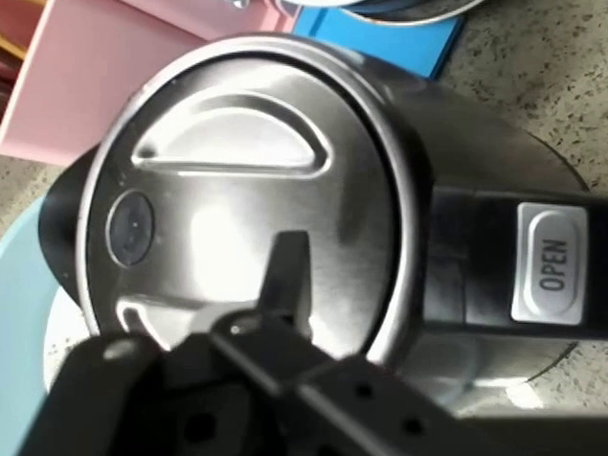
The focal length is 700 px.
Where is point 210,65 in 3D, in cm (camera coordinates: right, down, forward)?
(-2.7, -4.7, 20.6)

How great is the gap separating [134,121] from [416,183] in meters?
0.10

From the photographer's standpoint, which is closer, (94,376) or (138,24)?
(94,376)

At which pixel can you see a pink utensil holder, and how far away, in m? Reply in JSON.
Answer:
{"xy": [80, 66], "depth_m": 0.379}

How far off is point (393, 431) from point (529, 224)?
0.317 feet

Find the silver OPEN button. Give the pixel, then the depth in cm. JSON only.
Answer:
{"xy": [552, 263], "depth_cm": 16.5}

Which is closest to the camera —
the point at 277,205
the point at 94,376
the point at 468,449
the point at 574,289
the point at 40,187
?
the point at 468,449

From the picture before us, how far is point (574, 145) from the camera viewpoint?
383 mm

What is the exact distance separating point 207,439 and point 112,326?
0.10 metres

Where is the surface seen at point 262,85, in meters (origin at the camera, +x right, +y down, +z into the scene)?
(-0.011, -0.040, 0.195)

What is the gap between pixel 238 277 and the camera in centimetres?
19.2

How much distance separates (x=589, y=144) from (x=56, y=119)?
0.29 m

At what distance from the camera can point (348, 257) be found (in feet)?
0.58

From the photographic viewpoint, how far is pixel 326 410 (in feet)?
0.29

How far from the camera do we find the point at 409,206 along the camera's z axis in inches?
6.69

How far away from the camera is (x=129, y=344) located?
111 mm

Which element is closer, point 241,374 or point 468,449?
point 468,449

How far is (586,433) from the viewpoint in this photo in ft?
0.30

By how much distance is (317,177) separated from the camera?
18.4 centimetres
